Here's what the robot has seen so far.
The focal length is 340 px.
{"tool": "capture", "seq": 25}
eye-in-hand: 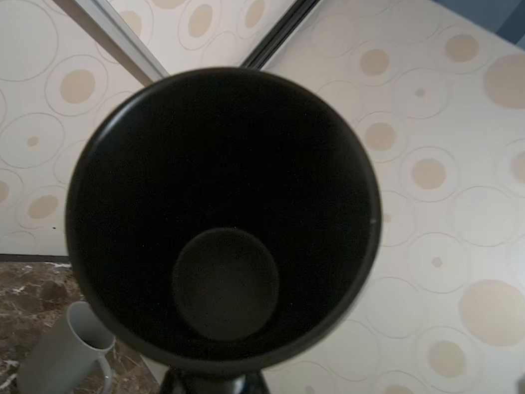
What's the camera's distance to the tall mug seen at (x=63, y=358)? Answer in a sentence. I'd estimate 39.5 centimetres.
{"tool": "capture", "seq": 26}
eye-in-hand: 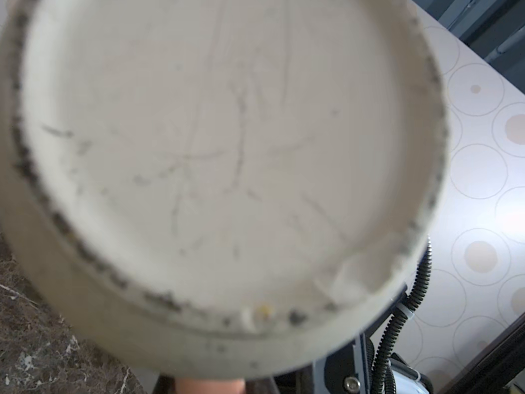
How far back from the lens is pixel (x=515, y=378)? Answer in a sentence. Pixel (x=515, y=378) sits about 68.7 centimetres away.
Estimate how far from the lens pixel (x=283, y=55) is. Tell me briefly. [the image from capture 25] 80.8 centimetres.
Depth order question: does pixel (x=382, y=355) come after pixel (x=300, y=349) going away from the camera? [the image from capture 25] Yep.
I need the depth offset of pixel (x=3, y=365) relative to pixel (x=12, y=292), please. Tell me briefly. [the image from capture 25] Approximately -9.7 centimetres.
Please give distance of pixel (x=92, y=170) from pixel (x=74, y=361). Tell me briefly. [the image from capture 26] Around 62.5 centimetres, point to point.
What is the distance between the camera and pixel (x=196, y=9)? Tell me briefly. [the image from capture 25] Estimated at 57.4 centimetres.
